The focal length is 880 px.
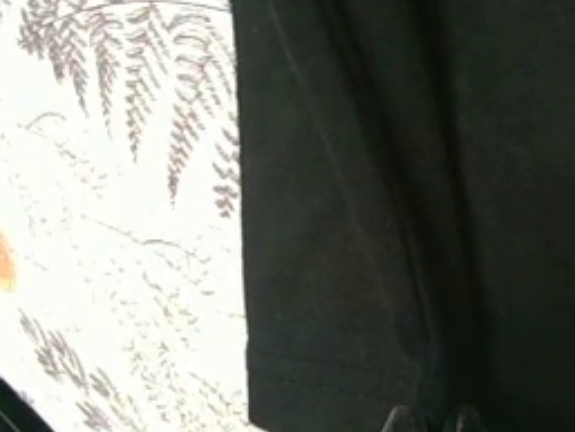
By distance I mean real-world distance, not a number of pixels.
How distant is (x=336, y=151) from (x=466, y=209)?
28 mm

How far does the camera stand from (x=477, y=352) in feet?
0.503

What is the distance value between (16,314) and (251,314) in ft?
0.557

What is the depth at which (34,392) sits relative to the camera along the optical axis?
357 millimetres

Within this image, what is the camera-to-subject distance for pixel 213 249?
230mm

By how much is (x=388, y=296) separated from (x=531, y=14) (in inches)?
2.30

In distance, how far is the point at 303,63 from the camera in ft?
0.538

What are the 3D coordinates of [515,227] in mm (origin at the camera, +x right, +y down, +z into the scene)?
(38, 2, 144)

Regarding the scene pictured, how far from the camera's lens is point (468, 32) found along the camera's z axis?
0.144 metres

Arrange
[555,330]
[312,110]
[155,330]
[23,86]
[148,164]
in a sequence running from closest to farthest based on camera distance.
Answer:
[555,330]
[312,110]
[148,164]
[155,330]
[23,86]

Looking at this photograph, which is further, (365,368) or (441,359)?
(365,368)

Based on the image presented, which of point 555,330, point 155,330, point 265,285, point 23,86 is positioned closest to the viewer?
point 555,330

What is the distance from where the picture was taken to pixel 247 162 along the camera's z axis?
197 millimetres

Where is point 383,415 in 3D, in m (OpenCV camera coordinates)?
(0.019, 0.040, 0.176)

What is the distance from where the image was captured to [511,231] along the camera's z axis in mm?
144

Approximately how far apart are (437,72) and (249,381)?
0.315ft

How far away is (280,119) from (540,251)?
6.5 centimetres

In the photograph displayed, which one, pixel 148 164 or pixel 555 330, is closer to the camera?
pixel 555 330

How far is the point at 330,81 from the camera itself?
0.160m

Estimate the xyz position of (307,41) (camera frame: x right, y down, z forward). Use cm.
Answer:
(0.4, -3.1, 16.2)

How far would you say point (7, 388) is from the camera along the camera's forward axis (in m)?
0.396

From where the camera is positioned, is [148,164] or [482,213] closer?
[482,213]

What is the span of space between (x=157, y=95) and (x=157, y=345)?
77mm
